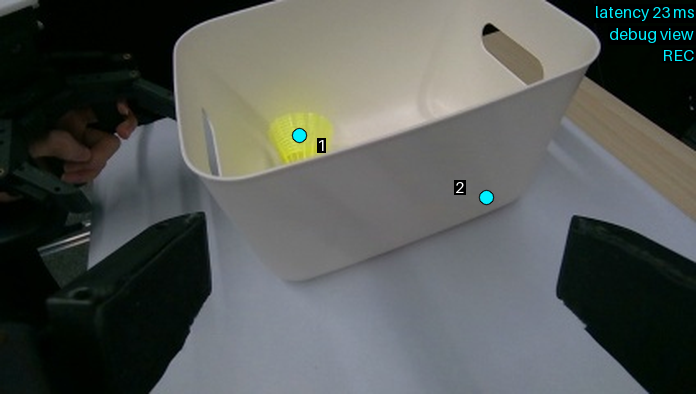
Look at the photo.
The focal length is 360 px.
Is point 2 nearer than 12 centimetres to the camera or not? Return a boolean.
False
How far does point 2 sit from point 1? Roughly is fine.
18 centimetres.
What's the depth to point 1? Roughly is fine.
34 centimetres.
